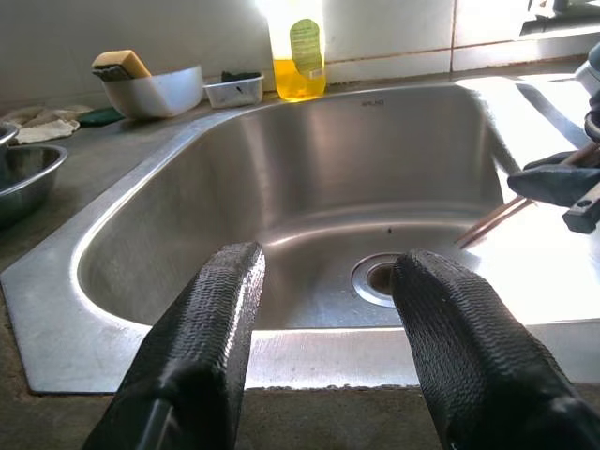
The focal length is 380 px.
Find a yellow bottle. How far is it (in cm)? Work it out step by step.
Location: (296, 33)
Opposite edges: (273, 51), (323, 47)
Size in pixels = sqrt((323 - 273)^2 + (51 - 47)^2) = 50 px
True size ≈ 6.6 cm
Distance = focal length * true size / size in pixels = 380 * 6.6 / 50 = 50.2 cm
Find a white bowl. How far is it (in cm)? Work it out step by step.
Location: (163, 96)
Opposite edges: (111, 104), (203, 88)
Size in pixels = sqrt((203 - 111)^2 + (104 - 88)^2) = 93 px
True size ≈ 11.9 cm
Distance = focal length * true size / size in pixels = 380 * 11.9 / 93 = 48.6 cm
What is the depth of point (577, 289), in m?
0.407
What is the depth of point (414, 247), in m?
0.523
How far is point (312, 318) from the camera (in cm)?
43.6
